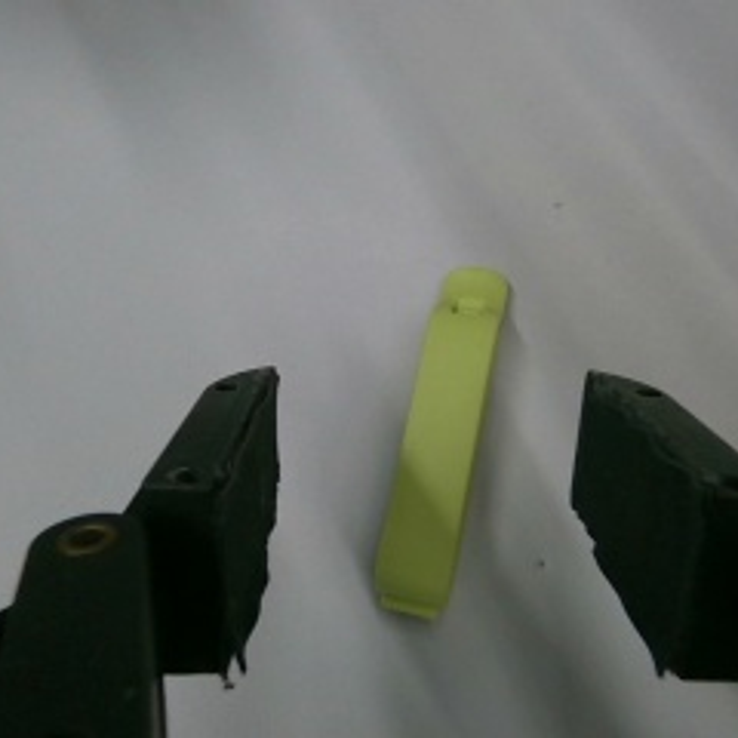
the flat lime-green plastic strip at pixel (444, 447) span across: 15 mm
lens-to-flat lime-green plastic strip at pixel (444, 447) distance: 127 mm
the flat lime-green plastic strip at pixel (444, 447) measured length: 69 mm
